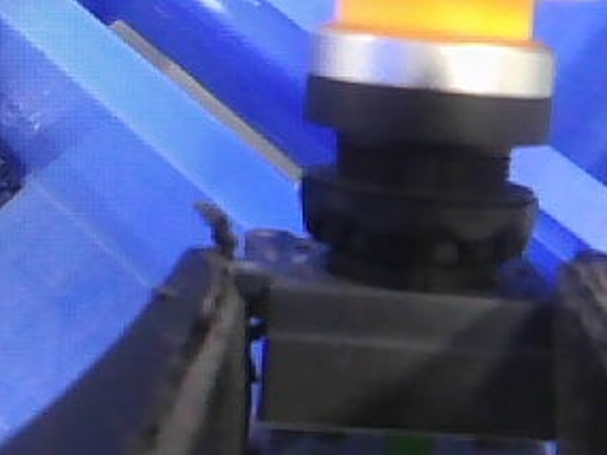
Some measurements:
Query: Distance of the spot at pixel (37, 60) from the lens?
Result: 26.6 cm.
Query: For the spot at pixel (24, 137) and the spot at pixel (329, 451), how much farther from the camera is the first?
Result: 25.7 cm.
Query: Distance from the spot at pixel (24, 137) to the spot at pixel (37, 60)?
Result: 10.4 cm.
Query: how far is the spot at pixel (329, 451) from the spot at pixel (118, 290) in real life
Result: 30.3 cm.
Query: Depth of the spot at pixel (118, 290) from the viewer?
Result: 40.3 cm.
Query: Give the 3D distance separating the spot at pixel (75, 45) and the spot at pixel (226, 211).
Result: 5.7 cm.
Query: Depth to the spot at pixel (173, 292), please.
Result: 10.1 cm.
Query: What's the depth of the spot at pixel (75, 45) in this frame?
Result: 25.4 cm.
